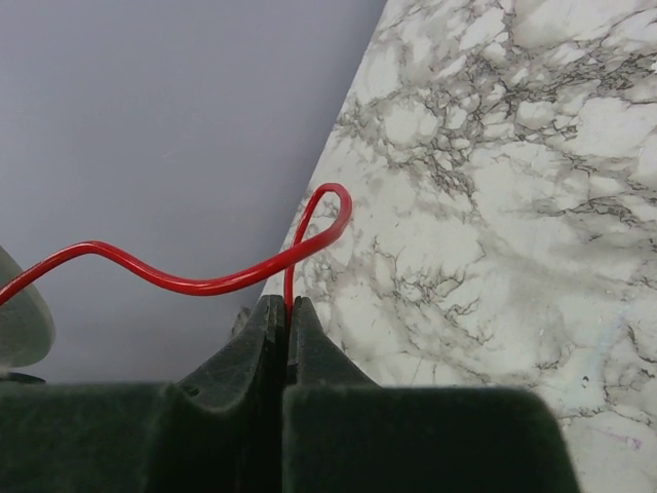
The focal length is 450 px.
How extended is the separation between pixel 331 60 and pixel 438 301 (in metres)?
0.49

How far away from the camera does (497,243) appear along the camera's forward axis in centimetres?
34.6

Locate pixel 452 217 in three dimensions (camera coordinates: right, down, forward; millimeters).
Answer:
(109, -26, 399)

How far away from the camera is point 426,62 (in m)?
0.52

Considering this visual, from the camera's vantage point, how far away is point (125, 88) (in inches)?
24.51

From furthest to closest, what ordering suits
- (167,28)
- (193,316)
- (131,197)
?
(193,316), (131,197), (167,28)

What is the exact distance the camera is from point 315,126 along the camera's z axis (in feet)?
2.41

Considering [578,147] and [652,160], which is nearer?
[652,160]

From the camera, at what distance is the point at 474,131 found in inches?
16.17

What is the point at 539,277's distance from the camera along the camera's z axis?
30.6cm

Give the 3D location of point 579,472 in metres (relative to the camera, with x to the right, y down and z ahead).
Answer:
(0.136, 0.123, 0.246)

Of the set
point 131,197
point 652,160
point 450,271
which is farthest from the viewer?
point 131,197

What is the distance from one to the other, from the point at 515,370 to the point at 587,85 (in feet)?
0.68

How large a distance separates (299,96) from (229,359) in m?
0.68

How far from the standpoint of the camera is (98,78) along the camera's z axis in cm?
60.6

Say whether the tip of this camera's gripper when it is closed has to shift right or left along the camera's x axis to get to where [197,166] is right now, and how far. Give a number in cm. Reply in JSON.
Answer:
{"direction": "left", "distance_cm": 19.2}

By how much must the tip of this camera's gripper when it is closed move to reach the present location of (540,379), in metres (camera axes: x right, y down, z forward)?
(0.144, 0.063, 0.133)

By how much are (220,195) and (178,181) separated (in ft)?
0.23

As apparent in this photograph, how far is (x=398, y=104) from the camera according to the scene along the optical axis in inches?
21.42

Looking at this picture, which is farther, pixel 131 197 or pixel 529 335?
pixel 131 197

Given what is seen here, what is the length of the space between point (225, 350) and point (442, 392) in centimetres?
7.0

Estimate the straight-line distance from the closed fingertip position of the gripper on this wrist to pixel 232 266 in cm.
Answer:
62.1

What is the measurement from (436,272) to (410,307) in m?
0.04

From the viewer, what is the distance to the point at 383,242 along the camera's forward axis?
47.7cm

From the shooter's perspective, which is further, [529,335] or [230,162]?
[230,162]

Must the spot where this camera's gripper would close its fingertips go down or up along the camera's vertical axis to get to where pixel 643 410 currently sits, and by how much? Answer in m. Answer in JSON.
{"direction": "down", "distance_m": 0.063}

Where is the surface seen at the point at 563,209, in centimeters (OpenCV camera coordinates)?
(15.8, -2.5, 30.8)
